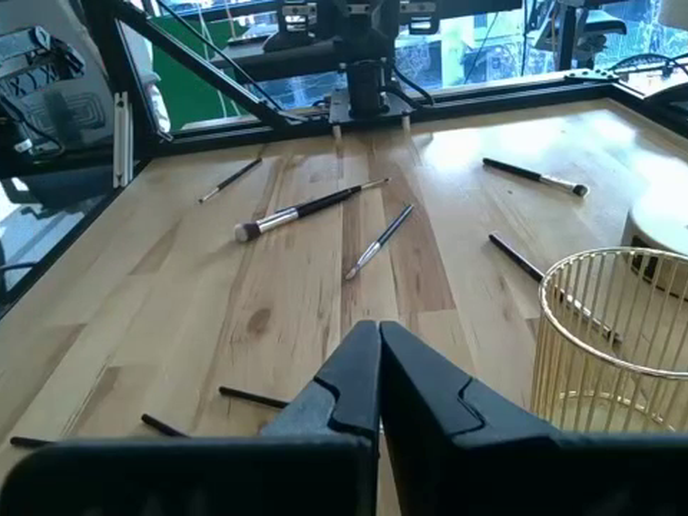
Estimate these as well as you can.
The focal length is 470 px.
[request] Quick one: pixel (417,423) nearer the lens than pixel (472,149)? Write 1 for yes and 0 for no.
[reply] 1
[request] By what amount is pixel (363,102) deeper than pixel (242,247) (mm)?
[reply] About 247 millimetres
[request] From pixel (472,149), how far is pixel (361,101) (mm)?
[reply] About 204 millimetres
[request] How far would I have to move to get from pixel (363,102) to pixel (242,247) in a straight line (mm)?
[reply] About 361 millimetres
[request] nearer the camera? pixel (361,101) or pixel (582,244)
[reply] Pixel (582,244)
[request] depth of pixel (579,86)
Answer in mm.
[reply] About 719 millimetres
[request] Roughly how far is pixel (417,423) from pixel (582,244) in the actual scene (mm)?
[reply] About 373 millimetres
